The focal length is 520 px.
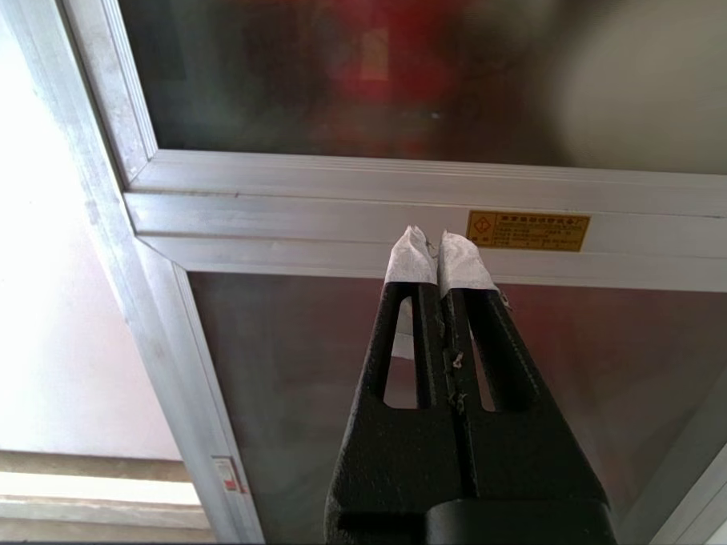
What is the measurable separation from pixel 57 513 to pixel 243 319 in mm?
1017

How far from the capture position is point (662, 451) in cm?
57.7

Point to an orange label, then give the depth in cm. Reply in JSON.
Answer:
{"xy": [528, 230], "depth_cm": 39.0}

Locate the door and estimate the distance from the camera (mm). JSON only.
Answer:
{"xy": [436, 68], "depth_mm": 329}

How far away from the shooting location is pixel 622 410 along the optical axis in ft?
1.744

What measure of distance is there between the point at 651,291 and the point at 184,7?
40.4cm

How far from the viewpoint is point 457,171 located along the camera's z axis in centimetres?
37.0

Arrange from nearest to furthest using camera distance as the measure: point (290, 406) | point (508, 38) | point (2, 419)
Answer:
point (508, 38), point (290, 406), point (2, 419)

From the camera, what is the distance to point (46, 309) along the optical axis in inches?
31.95

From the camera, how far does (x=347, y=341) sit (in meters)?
0.490

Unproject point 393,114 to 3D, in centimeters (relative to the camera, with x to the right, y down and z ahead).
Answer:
(2.1, -10.7, 35.1)

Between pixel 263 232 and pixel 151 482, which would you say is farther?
pixel 151 482

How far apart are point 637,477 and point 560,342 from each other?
285mm

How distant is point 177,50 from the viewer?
33.4cm

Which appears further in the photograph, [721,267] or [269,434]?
[269,434]

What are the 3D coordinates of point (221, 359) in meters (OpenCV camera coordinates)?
(-0.138, 0.086, 0.518)

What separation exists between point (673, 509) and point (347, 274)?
1.875 feet

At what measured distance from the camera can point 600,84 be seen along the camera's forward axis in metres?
0.331

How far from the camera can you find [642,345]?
464 mm
